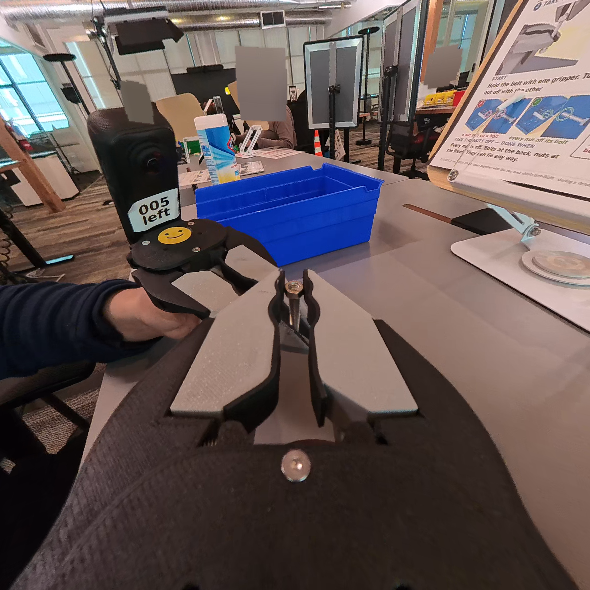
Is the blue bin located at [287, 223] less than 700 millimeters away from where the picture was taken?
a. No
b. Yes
b

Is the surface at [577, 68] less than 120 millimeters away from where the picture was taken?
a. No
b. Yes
a

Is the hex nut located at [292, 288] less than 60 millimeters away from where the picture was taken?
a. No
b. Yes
a

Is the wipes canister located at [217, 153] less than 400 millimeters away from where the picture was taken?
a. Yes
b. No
b

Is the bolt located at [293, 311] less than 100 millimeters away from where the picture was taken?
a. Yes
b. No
b

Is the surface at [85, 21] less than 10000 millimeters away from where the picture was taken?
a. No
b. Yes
b

